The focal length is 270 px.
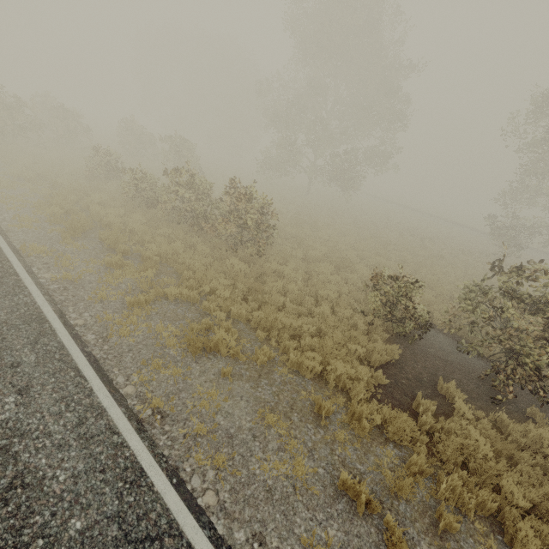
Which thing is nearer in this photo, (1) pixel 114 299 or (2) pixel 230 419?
(2) pixel 230 419

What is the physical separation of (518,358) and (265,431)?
659 cm

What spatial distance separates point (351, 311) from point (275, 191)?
19.6 meters

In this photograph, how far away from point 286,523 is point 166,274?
7286 millimetres

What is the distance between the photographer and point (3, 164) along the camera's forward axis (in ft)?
50.2

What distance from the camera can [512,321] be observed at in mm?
6684

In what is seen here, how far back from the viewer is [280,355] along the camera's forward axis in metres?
6.89

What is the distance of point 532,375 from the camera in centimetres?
701

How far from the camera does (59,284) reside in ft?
23.7

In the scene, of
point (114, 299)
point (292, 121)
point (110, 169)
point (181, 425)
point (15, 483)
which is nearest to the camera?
point (15, 483)

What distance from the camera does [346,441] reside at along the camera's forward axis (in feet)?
16.7

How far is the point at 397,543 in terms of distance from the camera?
3648 mm

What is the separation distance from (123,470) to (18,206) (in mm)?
12030

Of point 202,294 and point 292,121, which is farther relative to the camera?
point 292,121

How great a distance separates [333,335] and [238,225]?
241 inches

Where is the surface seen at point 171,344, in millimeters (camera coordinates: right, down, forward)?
(-2336, 1580, 6203)

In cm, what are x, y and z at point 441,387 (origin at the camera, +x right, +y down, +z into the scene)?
(441, 298, 725)

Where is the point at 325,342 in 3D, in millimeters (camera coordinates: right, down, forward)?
(1313, 1755, 7062)

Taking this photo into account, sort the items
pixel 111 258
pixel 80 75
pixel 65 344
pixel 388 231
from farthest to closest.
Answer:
pixel 80 75
pixel 388 231
pixel 111 258
pixel 65 344

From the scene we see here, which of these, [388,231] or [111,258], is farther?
[388,231]

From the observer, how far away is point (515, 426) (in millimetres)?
6297
